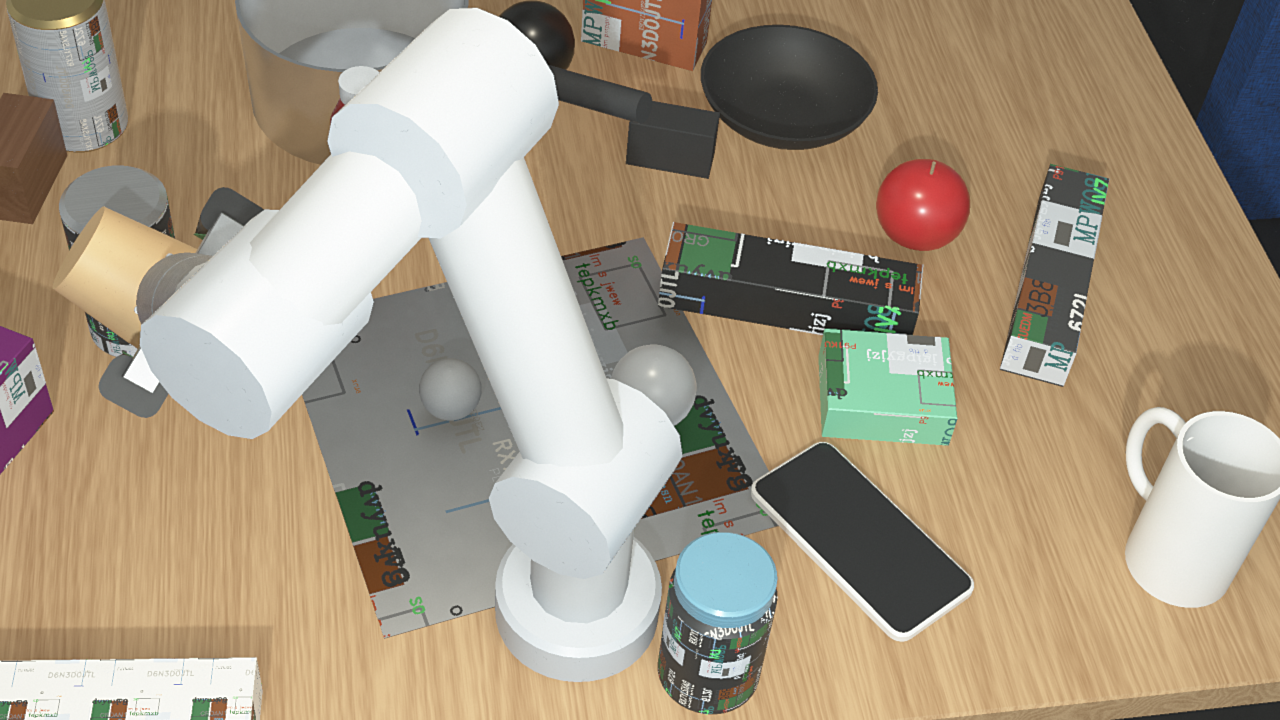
What distance is the box located at x=1055, y=276 from the camera at?
Answer: 4 feet
What distance is the bowl located at x=788, y=86 from the camera at?
Answer: 5 feet
What distance is the phone located at x=862, y=541 from the camera at?
Answer: 4 feet
